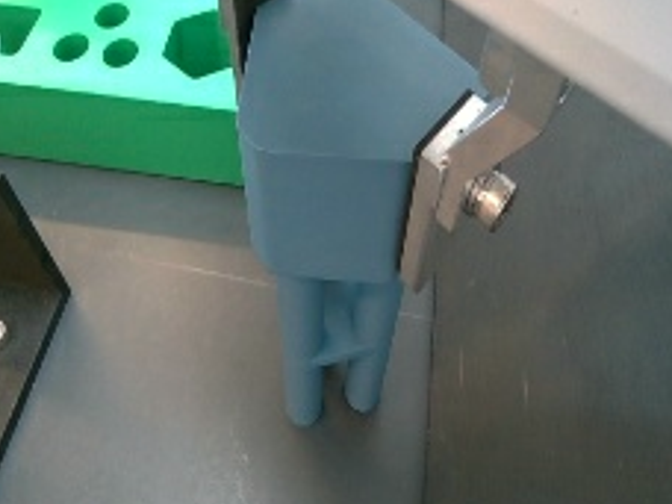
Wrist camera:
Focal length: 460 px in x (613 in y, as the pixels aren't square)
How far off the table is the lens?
229 millimetres
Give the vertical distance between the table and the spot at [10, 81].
49 millimetres
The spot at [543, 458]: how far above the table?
51 millimetres
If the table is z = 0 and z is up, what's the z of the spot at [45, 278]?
17 millimetres
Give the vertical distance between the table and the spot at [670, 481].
81 millimetres
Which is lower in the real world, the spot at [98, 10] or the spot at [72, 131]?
the spot at [72, 131]
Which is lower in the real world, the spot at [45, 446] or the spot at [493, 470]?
the spot at [45, 446]
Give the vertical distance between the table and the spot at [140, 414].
0 millimetres
